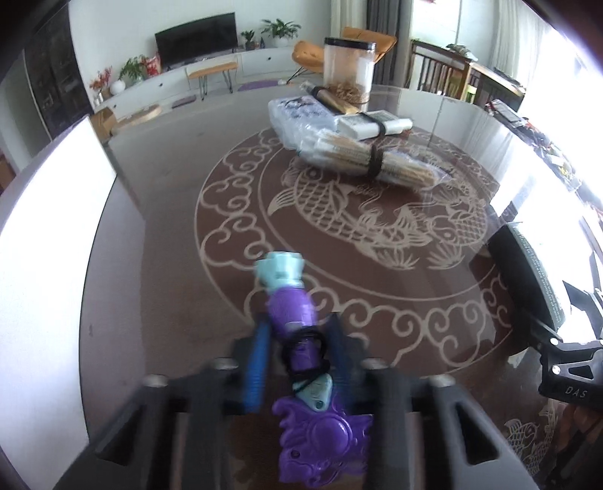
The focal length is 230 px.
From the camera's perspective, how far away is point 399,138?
0.823 ft

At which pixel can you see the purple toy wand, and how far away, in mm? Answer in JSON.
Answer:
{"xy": [298, 339], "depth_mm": 104}

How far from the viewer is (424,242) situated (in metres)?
0.161

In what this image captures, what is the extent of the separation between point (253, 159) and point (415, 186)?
16.2 cm

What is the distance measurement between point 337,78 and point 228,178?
281 mm

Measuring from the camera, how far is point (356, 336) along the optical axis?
12.6 cm

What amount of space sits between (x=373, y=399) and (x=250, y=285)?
102 mm

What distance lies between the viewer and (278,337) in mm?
110

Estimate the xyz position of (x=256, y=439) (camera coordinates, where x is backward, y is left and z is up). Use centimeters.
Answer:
(-9.6, 2.1, -9.4)

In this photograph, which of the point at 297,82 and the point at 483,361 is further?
the point at 297,82

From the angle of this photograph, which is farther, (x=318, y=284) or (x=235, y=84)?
(x=235, y=84)

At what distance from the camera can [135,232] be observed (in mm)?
174

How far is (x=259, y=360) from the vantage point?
0.272ft

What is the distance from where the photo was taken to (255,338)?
0.095 metres

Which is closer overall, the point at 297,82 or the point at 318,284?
the point at 318,284

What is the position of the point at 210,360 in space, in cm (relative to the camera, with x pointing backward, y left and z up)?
(-12.0, 4.9, -5.7)

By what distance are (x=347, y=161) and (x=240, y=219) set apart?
0.340 feet

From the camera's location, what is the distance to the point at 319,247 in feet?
0.524
